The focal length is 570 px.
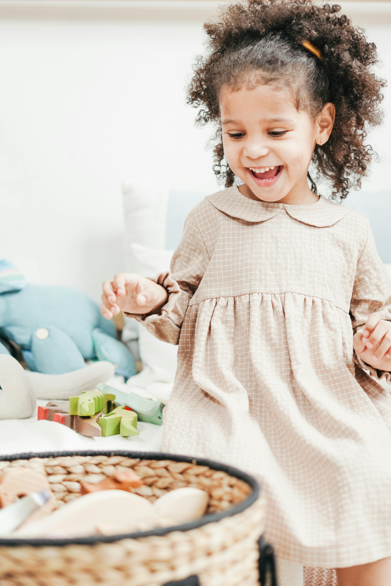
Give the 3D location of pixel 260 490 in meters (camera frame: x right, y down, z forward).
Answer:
(0.05, 0.16, 0.48)

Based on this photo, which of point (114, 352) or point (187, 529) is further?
point (114, 352)

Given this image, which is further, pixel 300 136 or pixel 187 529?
pixel 300 136

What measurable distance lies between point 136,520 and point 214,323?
0.36 meters

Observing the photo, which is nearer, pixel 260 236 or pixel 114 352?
pixel 260 236

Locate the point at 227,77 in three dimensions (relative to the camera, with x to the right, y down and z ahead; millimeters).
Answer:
(46, -312, 813)

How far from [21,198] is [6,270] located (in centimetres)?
31

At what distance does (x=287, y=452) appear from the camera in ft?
2.29

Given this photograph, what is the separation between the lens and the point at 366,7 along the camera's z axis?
1.42m

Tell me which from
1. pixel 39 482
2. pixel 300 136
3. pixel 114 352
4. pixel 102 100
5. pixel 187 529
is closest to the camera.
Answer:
pixel 187 529

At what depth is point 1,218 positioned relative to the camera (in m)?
1.46

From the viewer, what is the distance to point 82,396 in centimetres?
93

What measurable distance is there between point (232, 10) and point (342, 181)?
333 mm

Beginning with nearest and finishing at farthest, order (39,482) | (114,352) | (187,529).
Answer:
1. (187,529)
2. (39,482)
3. (114,352)

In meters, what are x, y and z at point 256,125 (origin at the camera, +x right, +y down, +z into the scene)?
(0.08, -0.23, 0.78)

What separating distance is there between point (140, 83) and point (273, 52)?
2.39 feet

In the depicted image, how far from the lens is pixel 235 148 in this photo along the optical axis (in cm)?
80

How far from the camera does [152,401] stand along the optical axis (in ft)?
3.18

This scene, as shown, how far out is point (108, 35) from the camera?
143 cm

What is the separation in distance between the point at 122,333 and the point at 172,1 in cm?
84

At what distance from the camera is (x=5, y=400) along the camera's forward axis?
967mm

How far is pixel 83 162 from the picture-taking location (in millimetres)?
1460

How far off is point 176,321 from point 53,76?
898 millimetres
